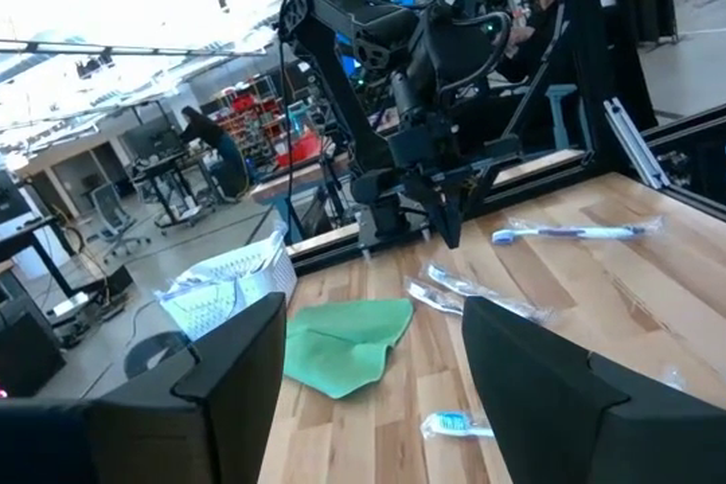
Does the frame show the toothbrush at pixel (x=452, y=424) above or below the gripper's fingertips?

below

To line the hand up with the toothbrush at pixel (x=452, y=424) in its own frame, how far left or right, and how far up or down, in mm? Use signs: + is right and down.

81, 202

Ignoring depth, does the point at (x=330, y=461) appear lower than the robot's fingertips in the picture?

yes

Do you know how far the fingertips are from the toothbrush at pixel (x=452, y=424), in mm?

287

